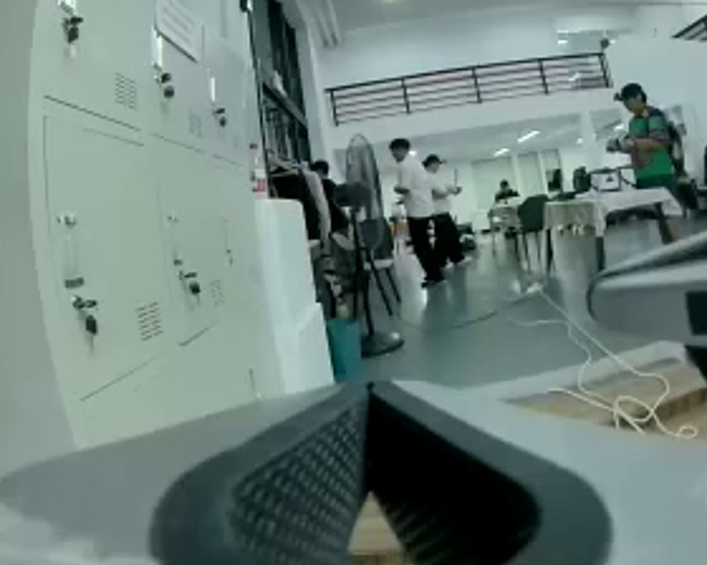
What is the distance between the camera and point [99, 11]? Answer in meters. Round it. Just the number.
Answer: 0.51
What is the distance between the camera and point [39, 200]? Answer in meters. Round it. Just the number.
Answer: 0.43
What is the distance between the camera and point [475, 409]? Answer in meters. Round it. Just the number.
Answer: 0.10
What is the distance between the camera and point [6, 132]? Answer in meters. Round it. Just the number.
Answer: 0.41
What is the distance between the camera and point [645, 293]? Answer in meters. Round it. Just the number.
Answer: 0.13
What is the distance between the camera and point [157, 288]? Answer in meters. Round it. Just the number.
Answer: 0.72
